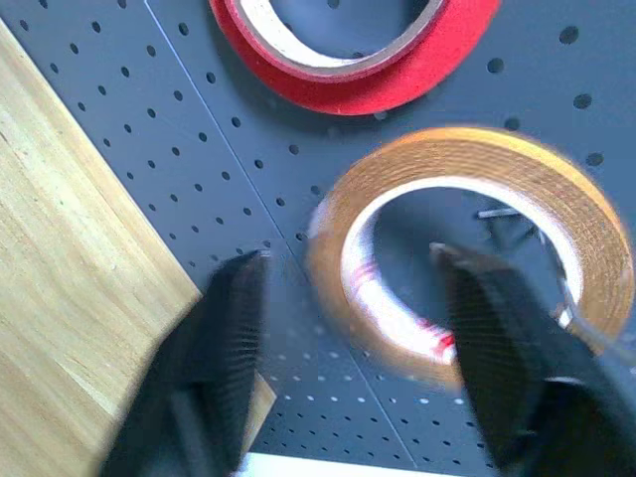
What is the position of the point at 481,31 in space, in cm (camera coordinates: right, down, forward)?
(5.9, -7.2, 13.6)

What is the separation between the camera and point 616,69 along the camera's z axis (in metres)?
0.136

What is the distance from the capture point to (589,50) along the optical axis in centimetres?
13.5

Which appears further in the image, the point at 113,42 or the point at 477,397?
the point at 113,42

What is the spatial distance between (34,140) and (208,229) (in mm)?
114

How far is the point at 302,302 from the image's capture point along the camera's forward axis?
10.58 inches

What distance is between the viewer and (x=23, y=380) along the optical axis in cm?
19.8

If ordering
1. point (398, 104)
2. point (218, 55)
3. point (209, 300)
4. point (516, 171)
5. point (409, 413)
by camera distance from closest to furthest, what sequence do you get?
1. point (209, 300)
2. point (516, 171)
3. point (398, 104)
4. point (218, 55)
5. point (409, 413)

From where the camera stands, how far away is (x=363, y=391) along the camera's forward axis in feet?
0.980

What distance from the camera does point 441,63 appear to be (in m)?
0.143

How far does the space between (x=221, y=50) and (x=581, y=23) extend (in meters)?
0.148

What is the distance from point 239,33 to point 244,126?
0.174 feet

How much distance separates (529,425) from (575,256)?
0.094 m

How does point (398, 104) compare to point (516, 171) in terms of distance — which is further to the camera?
point (398, 104)

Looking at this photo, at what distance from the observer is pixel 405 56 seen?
142mm

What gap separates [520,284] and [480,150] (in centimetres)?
7.0

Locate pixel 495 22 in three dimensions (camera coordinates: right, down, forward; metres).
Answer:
(0.065, -0.077, 0.139)

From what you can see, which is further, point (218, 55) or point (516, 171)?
point (218, 55)

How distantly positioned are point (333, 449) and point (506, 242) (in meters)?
0.278

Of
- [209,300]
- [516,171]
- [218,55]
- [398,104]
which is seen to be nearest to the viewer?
[209,300]

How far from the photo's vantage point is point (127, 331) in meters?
0.250

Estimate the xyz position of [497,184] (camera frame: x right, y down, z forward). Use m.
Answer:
(0.063, -0.018, 0.134)

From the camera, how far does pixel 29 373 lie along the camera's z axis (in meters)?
0.201
